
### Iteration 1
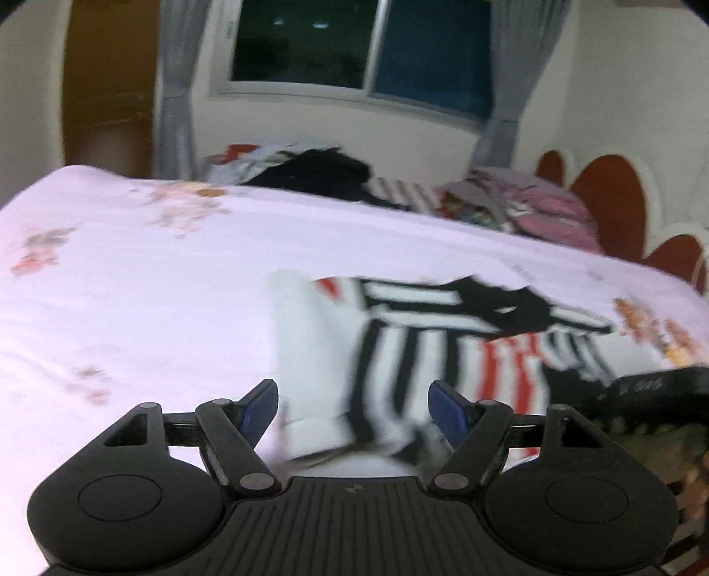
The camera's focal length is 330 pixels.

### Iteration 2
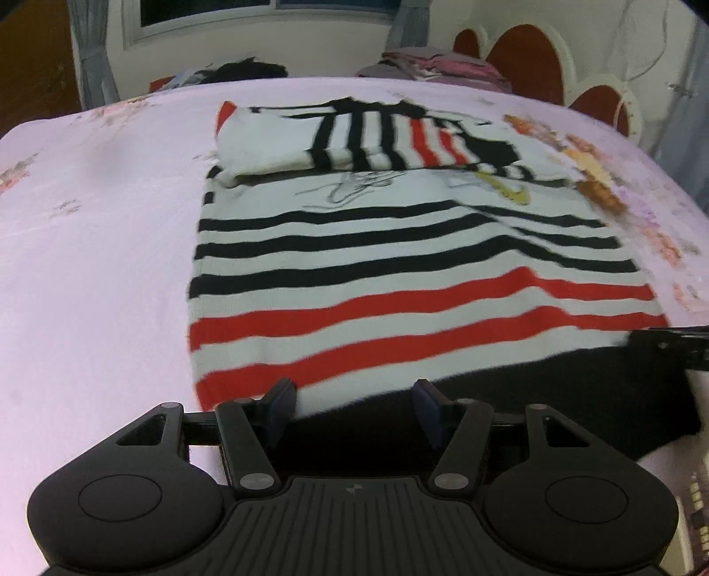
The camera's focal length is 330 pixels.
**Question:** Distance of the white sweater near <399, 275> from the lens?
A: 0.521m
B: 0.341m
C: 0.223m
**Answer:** C: 0.223m

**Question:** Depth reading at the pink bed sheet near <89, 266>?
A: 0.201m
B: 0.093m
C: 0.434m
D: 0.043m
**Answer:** A: 0.201m

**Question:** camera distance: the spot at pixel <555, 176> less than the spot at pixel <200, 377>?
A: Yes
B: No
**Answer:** B: No

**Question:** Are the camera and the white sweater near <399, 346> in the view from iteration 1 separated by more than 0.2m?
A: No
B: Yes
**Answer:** B: Yes

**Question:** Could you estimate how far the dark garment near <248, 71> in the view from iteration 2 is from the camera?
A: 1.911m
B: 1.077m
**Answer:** B: 1.077m

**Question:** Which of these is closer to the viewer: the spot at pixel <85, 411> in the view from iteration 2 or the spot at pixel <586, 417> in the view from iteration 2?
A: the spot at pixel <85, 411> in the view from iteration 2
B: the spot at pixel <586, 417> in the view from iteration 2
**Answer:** A: the spot at pixel <85, 411> in the view from iteration 2

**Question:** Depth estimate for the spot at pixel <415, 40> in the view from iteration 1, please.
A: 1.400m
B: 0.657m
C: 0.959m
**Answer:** A: 1.400m

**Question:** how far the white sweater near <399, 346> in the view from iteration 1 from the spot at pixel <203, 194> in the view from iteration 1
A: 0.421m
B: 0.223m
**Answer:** A: 0.421m

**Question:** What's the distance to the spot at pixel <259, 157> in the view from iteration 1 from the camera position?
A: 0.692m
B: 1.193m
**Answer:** B: 1.193m

